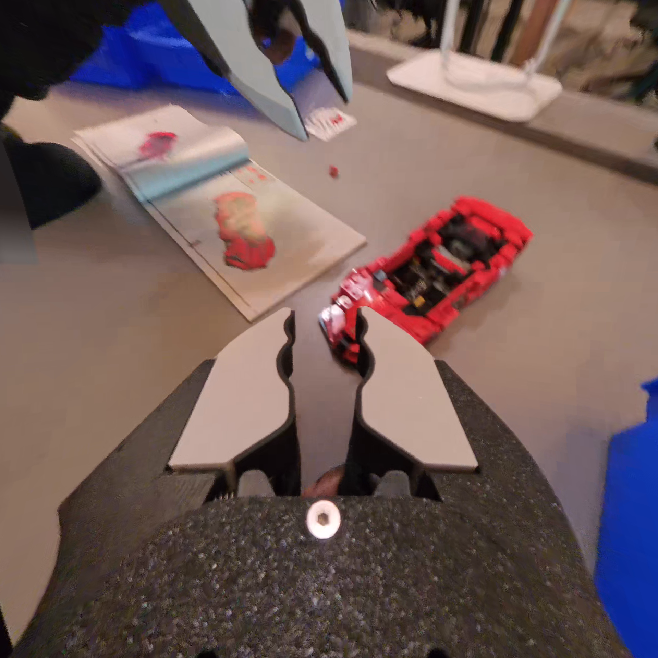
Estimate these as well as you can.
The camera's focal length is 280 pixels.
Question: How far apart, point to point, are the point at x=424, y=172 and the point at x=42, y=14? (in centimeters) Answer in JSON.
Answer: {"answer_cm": 32.2}

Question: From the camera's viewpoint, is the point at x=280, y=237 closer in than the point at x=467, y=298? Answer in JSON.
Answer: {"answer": false}

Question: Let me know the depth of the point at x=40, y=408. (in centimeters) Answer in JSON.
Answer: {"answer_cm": 16.9}

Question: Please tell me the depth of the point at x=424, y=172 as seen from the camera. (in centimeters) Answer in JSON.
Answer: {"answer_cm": 30.0}

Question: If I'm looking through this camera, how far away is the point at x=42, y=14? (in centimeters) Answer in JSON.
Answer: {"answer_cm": 18.7}

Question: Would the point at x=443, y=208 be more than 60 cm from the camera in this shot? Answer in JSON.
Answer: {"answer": false}

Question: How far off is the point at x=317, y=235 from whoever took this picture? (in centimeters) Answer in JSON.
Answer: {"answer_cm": 24.9}

